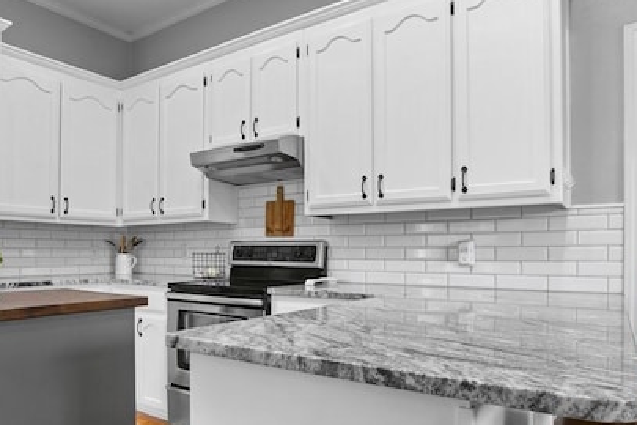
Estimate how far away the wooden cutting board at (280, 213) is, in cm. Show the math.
Endpoints: (280, 185), (280, 237)
True span ~ 36.4 cm
Span in pixels = 237 - 185 = 52 px
Focal length ~ 480 px
Distance from the camera = focal length * true span / span in pixels = 480 * 36.4 / 52 = 336.0 cm
